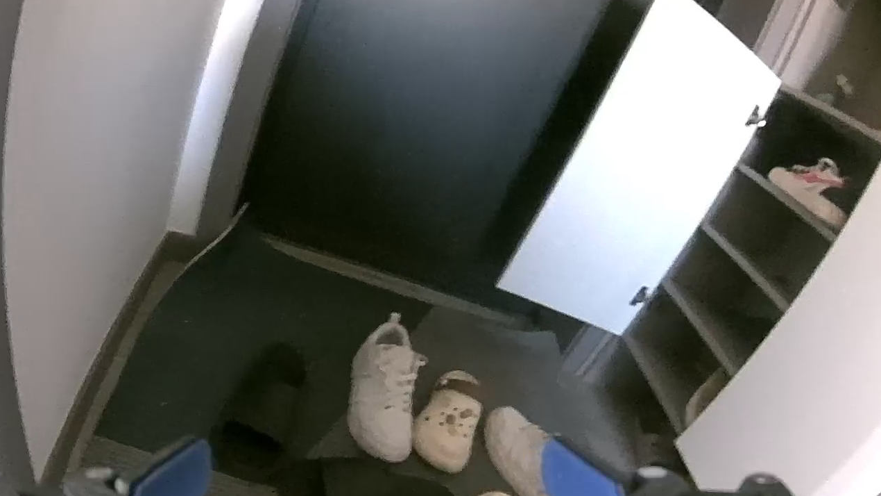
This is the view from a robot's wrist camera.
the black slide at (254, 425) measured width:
105 mm
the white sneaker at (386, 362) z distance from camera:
885 mm
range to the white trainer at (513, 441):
914 mm
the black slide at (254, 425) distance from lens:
717 mm
